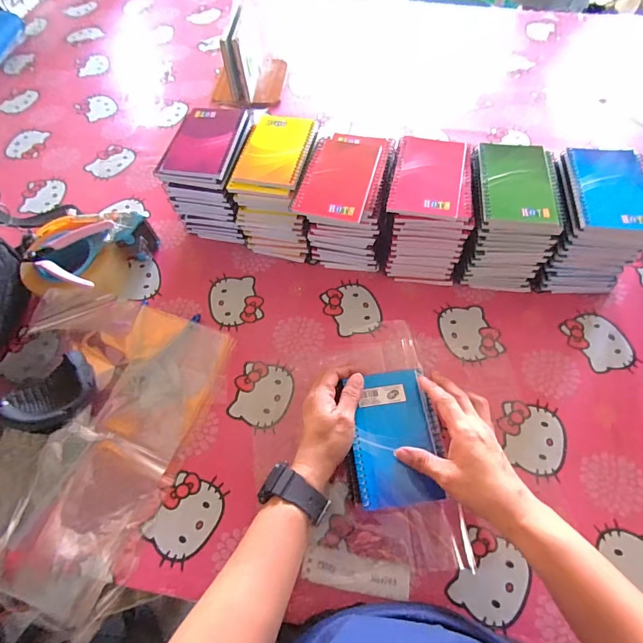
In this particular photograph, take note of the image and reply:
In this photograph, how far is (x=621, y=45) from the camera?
0.819 meters

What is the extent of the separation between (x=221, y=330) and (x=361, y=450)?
0.813 feet

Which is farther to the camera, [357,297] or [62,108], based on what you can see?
[62,108]

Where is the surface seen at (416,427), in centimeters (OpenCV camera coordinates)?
(9.9, 11.1, 41.0)

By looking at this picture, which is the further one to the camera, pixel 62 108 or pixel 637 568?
pixel 62 108

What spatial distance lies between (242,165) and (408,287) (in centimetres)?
28.0

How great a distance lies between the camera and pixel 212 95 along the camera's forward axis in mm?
771

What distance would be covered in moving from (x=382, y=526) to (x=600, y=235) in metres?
0.408

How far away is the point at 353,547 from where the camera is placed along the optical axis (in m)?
0.410

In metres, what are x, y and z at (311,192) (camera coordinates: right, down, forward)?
(-0.011, -0.155, 0.473)

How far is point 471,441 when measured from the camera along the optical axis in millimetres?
352

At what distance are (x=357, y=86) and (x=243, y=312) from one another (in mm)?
554

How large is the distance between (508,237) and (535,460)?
0.258 meters

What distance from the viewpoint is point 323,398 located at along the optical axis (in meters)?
0.400

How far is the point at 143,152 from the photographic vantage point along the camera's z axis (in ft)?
2.324

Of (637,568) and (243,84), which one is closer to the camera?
(637,568)

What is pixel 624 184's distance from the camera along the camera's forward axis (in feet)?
1.523

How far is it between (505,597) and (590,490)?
14.7cm

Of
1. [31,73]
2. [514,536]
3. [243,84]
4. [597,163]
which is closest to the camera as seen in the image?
[514,536]

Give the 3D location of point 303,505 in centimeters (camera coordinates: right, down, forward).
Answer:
(-1.6, 16.4, 35.3)

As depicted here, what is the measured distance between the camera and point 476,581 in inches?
15.47

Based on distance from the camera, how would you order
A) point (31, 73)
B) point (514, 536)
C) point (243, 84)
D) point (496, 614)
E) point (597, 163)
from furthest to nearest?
point (31, 73) → point (243, 84) → point (597, 163) → point (496, 614) → point (514, 536)

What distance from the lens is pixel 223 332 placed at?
0.526 metres
